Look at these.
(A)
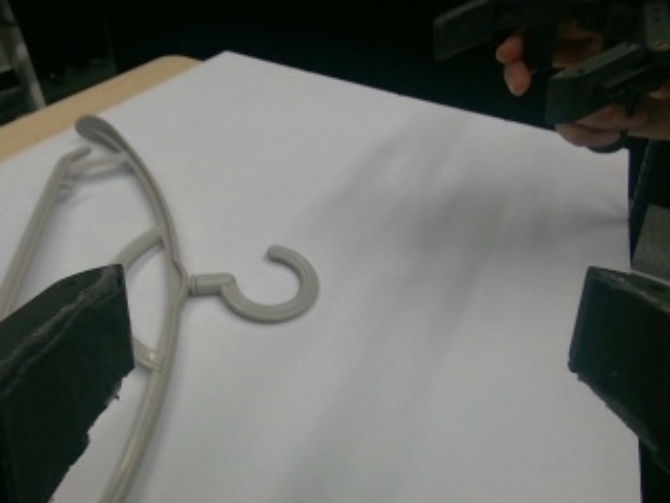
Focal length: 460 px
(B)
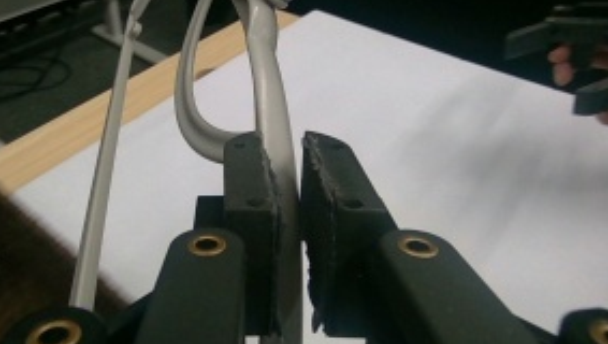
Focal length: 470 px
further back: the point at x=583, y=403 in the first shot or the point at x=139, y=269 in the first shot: The point at x=139, y=269 in the first shot
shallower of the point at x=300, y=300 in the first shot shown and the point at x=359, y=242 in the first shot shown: The point at x=300, y=300 in the first shot shown
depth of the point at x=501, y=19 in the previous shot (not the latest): 28 centimetres
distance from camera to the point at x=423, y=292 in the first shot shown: 32 centimetres
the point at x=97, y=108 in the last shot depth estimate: 56 centimetres
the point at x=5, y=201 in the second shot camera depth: 27 centimetres
